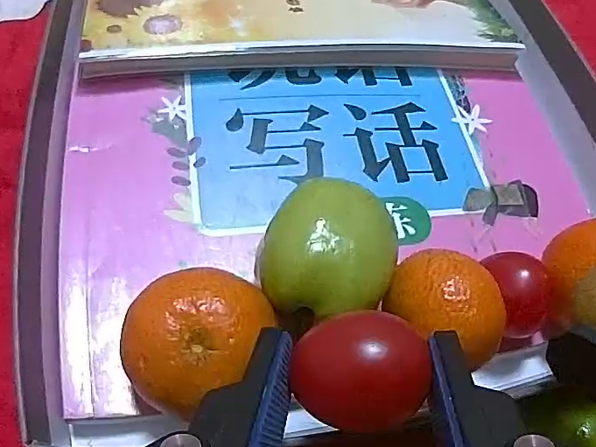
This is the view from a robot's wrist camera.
(1) From the camera's spot, on which side of the orange at (192, 327) should I tell someone to look for the green apple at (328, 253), right or left?
A. right B. left
Solution: A. right
(2) Would rotating the camera to the right push the orange at (192, 327) further from the centre of view?
A. yes B. no
Solution: A. yes
(3) Scanning upward from the bottom edge of the image, which of the green apple or the orange at (192, 327) do you hit first?
A. the green apple B. the orange
Solution: B. the orange
